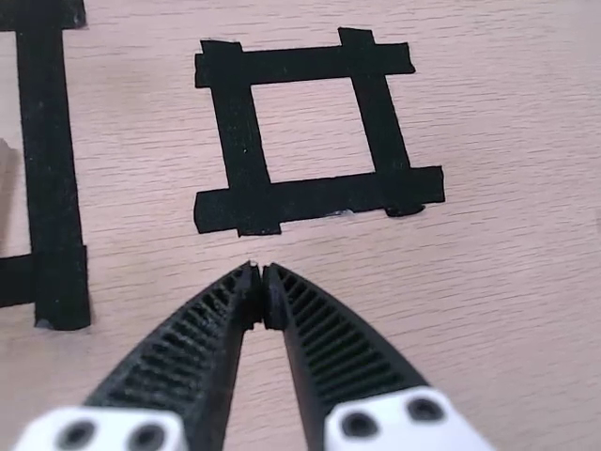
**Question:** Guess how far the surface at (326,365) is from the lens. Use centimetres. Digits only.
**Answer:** 9.0

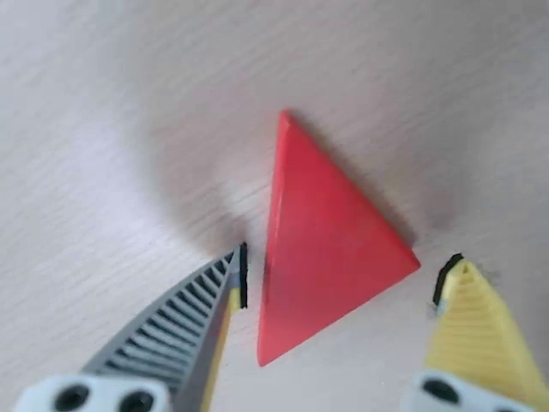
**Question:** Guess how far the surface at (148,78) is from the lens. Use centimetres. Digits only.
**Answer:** 8.4

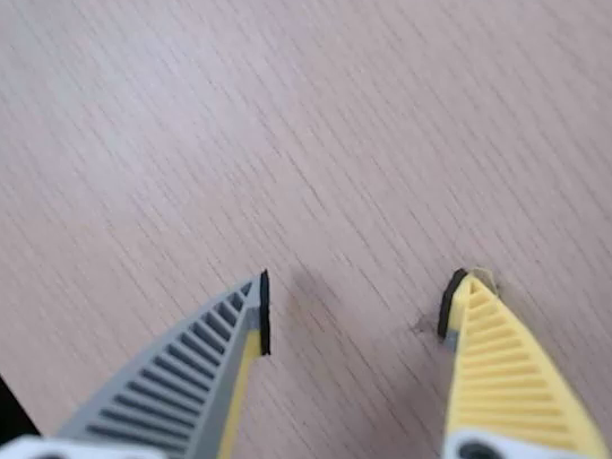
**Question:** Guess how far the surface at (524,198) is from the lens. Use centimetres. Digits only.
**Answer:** 11.7

